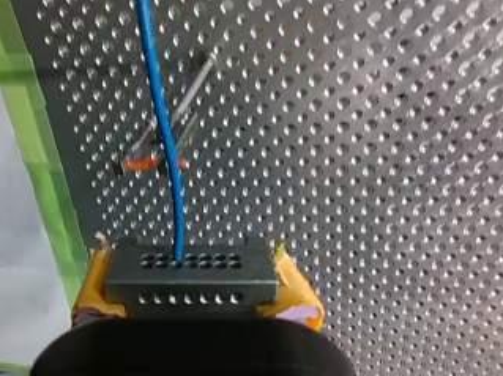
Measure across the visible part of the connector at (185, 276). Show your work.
Physical size ≈ 4.4 cm
Edges: (106, 278), (274, 274)
Size in pixels = √((274 - 106)² + (278 - 274)²) = 168 px
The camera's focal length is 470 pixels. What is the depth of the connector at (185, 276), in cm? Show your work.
Distance from the camera = focal length · physical size / size in pixels = 470 · 4.4 / 168 = 12.3 cm
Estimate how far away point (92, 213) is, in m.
0.49
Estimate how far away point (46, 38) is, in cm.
39.2
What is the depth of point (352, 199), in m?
0.41
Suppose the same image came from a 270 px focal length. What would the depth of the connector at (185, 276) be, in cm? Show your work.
Distance from the camera = focal length · physical size / size in pixels = 270 · 4.4 / 168 = 7.1 cm
